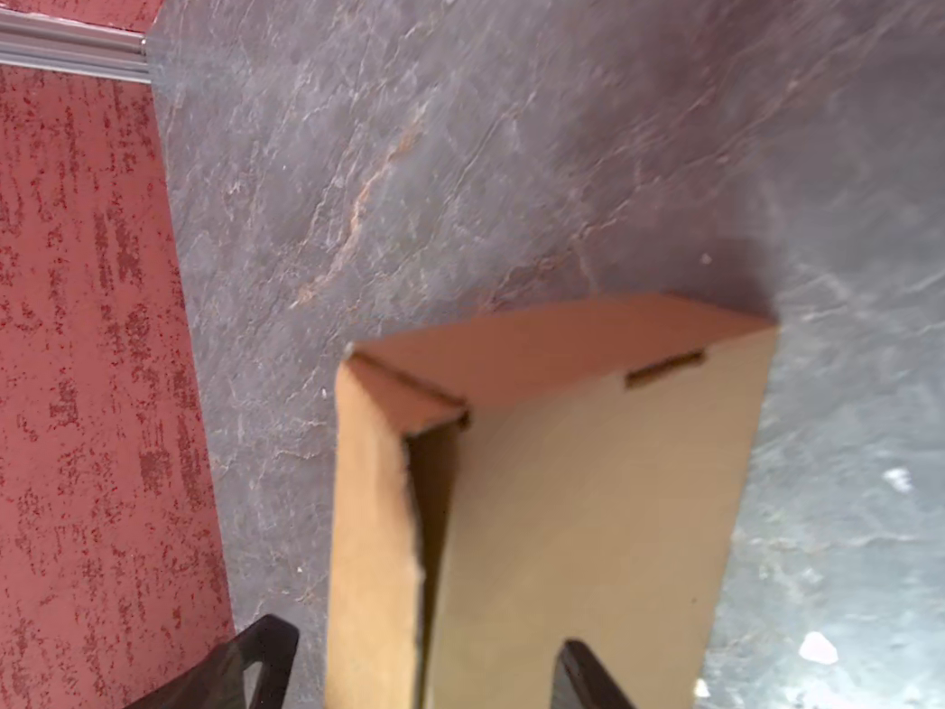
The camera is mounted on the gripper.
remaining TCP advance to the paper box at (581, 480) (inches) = 1.8
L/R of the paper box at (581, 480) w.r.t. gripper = right
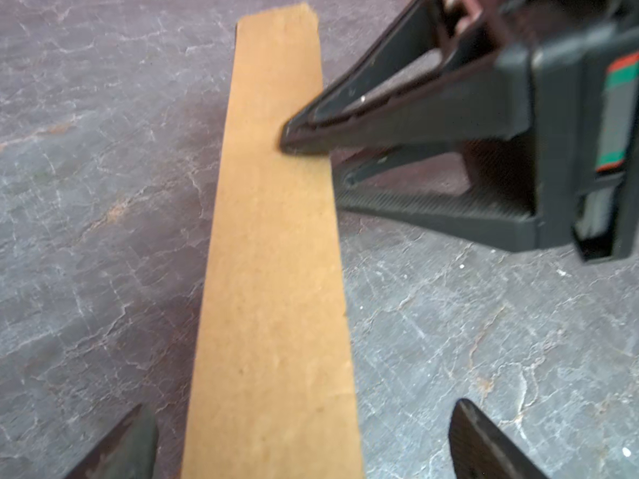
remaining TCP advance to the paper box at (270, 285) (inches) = 1.1
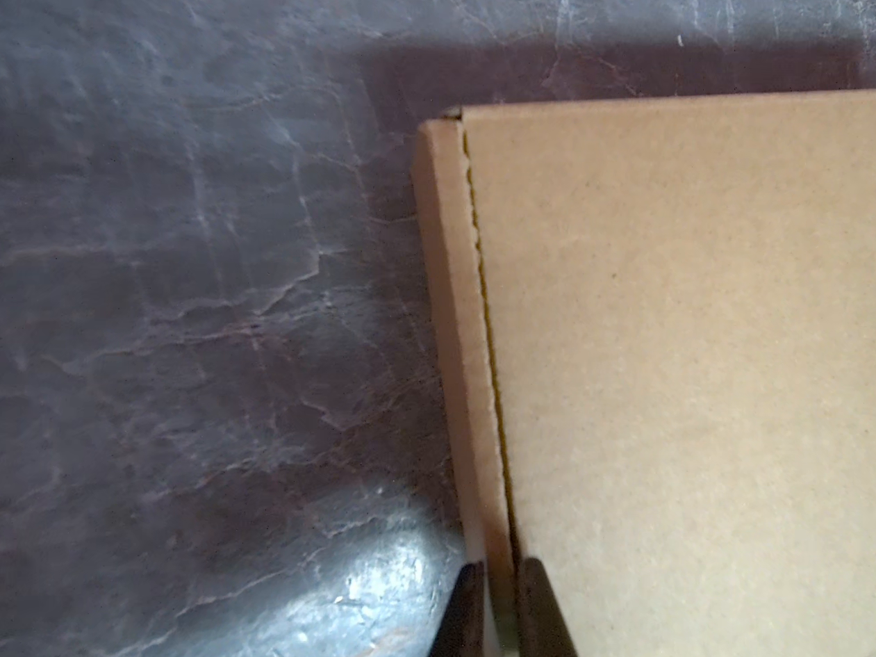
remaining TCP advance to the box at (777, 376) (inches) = 1.5
